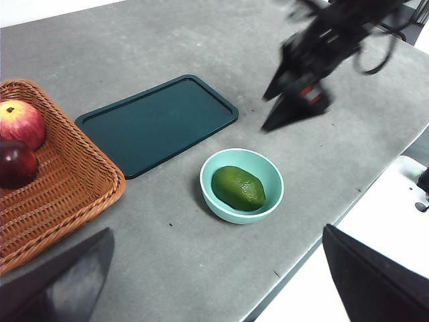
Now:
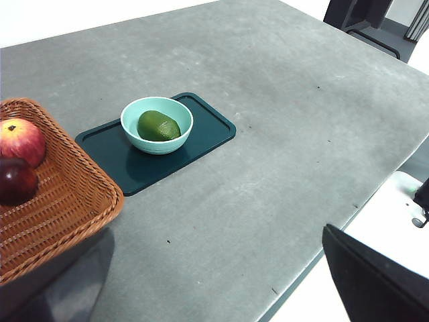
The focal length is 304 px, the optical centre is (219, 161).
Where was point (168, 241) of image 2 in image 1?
[170, 225]
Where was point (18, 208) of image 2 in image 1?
[18, 191]
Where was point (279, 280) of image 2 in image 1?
[282, 263]
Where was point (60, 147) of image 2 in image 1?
[60, 129]
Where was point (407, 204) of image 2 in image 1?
[410, 189]
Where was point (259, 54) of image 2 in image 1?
[262, 35]
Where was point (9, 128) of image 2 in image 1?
[7, 110]
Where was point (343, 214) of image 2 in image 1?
[346, 198]
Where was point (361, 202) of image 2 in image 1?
[365, 186]
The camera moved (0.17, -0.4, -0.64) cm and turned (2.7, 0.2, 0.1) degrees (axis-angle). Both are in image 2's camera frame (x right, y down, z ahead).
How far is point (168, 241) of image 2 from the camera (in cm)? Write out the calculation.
Same point in image 1: (170, 225)
Lens distortion: small
With the camera's turn undone = (170, 225) rotated by (-2.7, -0.2, -0.1) degrees = (168, 240)
Parallax in y = 240 - 241 = -1 px, too small to triangulate
Depth ≈ 43.6 cm
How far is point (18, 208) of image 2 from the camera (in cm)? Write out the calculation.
Same point in image 1: (18, 191)
Lens distortion: small
With the camera's turn undone = (18, 191) rotated by (-2.7, -0.2, -0.1) degrees = (15, 206)
Parallax in x = 15 - 18 = -3 px, too small to triangulate
Depth ≈ 42.5 cm
